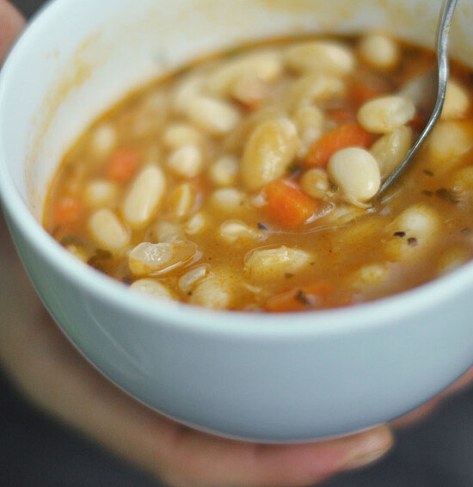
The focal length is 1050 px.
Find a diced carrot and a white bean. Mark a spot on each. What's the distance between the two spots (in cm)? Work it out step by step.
Diced carrot: at (337, 143), depth: about 22.4 cm
White bean: at (244, 69), depth: about 24.4 cm
Gap across the image: about 2.7 cm
Depth gap = 24.4 - 22.4 = 2.0 cm
Total distance = sqrt(gap across the image^2 + depth gap^2) = sqrt(2.7^2 + 2.0^2) = 3.4 cm
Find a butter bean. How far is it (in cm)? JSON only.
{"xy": [354, 174], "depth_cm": 21.1}
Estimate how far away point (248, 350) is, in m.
0.16
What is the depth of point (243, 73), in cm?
24.4
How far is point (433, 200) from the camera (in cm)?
21.1
